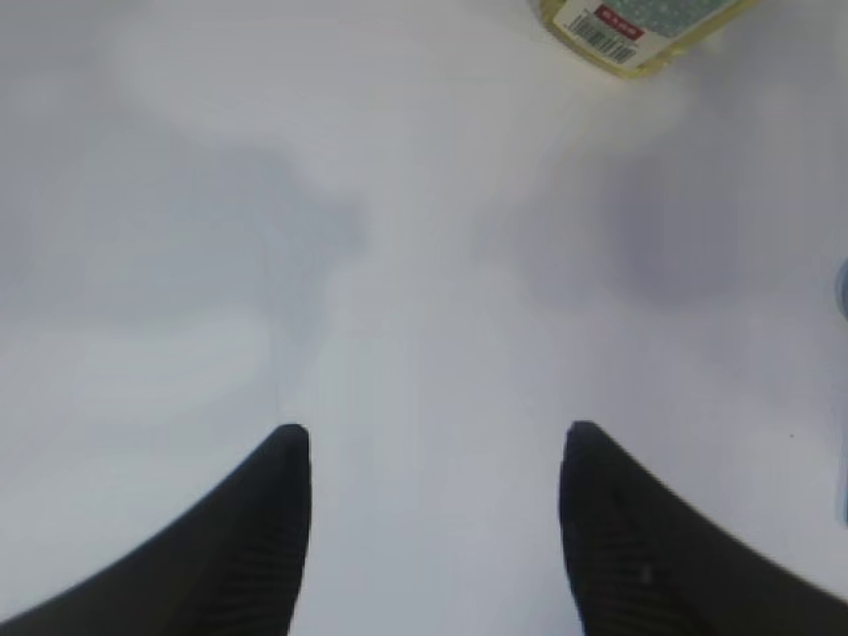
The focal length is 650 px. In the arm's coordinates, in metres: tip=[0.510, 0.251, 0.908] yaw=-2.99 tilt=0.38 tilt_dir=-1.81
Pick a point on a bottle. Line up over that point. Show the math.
Bottle: pixel (631, 39)
Spot straight below the gripper: (378, 370)
Offset right in the image ≈ 0.090 m
Offset up in the image ≈ 0.123 m
Image right, in the arm's axes = (cos(yaw), sin(yaw)) = (cos(-2.99), sin(-2.99)) = (-0.989, -0.151)
Image up, in the arm's axes = (-sin(yaw), cos(yaw)) = (0.151, -0.989)
Move = offset right × image right + offset up × image up = 0.090 × (-0.989, -0.151) + 0.123 × (0.151, -0.989) = (-0.070, -0.135) m
Goal = tip + move = (0.510, 0.251) + (-0.070, -0.135) = (0.440, 0.116) m
Length of the move = √((-0.070)² + (-0.135)²) = 0.152 m
Lined up before the move (within 0.02 m)? 0.152 ≥ 0.02, so no
